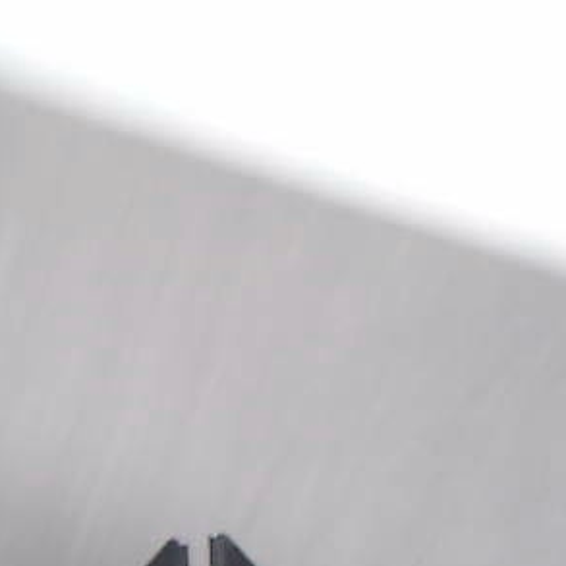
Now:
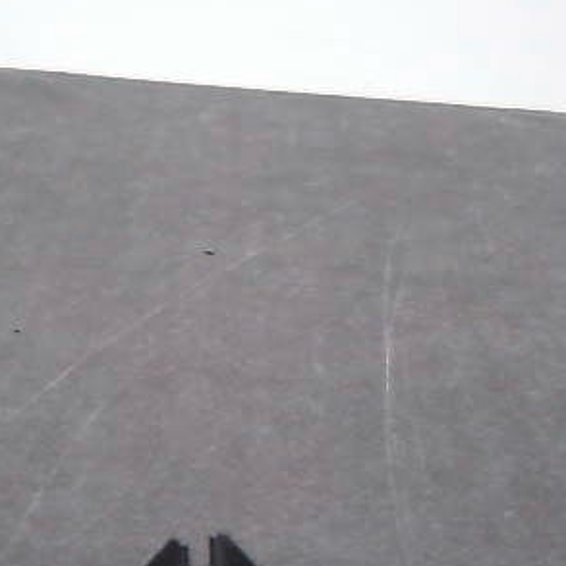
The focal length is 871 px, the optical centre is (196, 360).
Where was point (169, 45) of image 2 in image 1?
[270, 146]
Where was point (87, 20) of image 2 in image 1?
[191, 104]
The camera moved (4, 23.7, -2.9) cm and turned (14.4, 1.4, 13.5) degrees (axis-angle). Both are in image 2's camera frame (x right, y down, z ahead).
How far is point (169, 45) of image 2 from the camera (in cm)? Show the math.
Same point in image 1: (270, 146)
Lens distortion: small
Corrected for the turn = (270, 146) rotated by (-14.4, -1.4, -13.5) degrees = (222, 359)
Parallax in y = 359 - 45 = 314 px
Pixels from centre = 359 - 360 = -1 px
Depth = (focal length × move down - pixels from centre × move ahead) / parallax = (871 × 23.7 - (-1) × (-2.9)) / 314 = (20642.7 - 2.9) / 314 = 20639.8 / 314 = 65.7 cm
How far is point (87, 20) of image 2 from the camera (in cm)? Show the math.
Same point in image 1: (191, 104)
Lens distortion: small
Corrected for the turn = (191, 104) rotated by (-14.4, -1.4, -13.5) degrees = (138, 338)
Parallax in y = 338 - 20 = 318 px
Pixels from centre = 338 - 360 = -22 px
Depth = (focal length × move down - pixels from centre × move ahead) / parallax = (871 × 23.7 - (-22) × (-2.9)) / 318 = (20642.7 - 63.8) / 318 = 20578.9 / 318 = 64.7 cm
